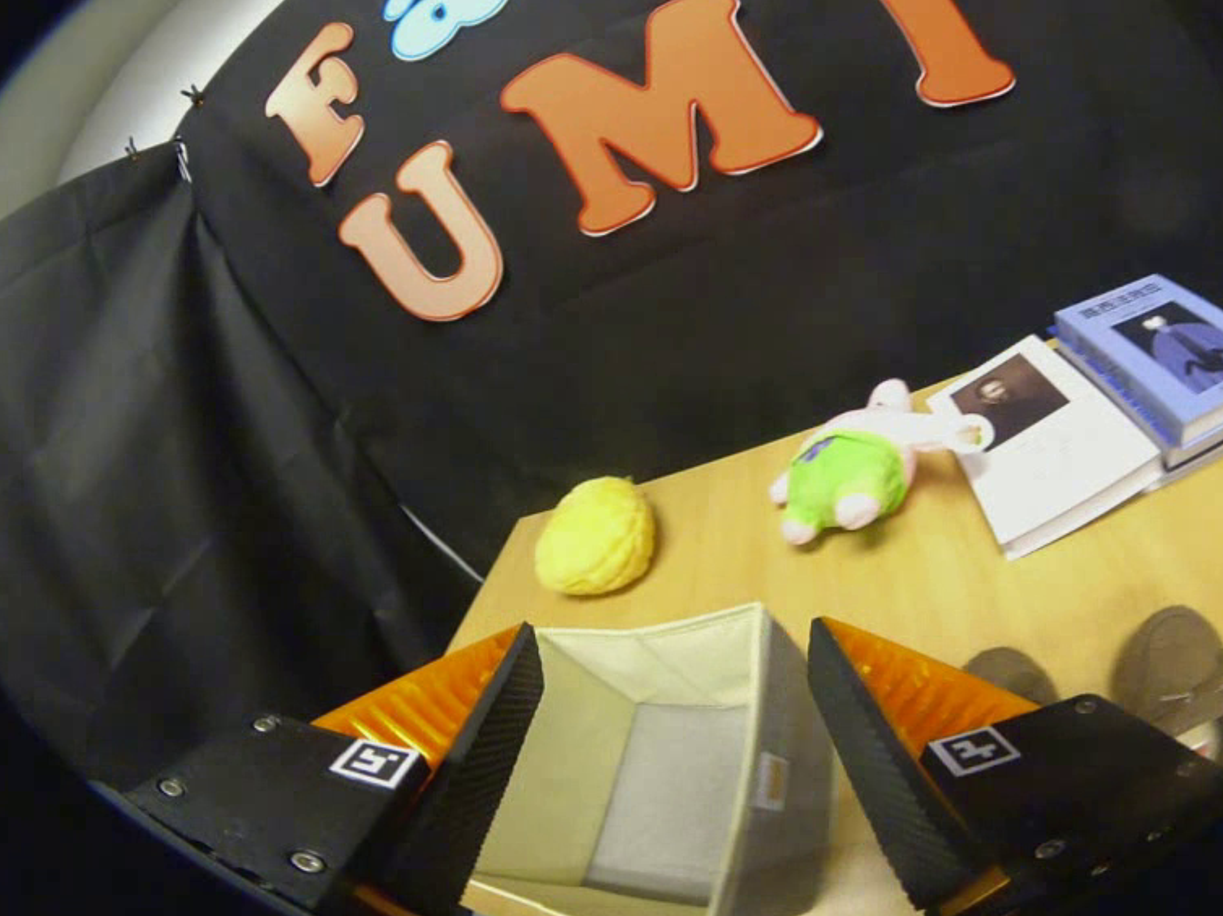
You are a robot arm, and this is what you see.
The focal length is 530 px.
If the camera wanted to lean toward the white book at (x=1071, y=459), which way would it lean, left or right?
right
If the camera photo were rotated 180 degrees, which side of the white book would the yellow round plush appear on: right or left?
right
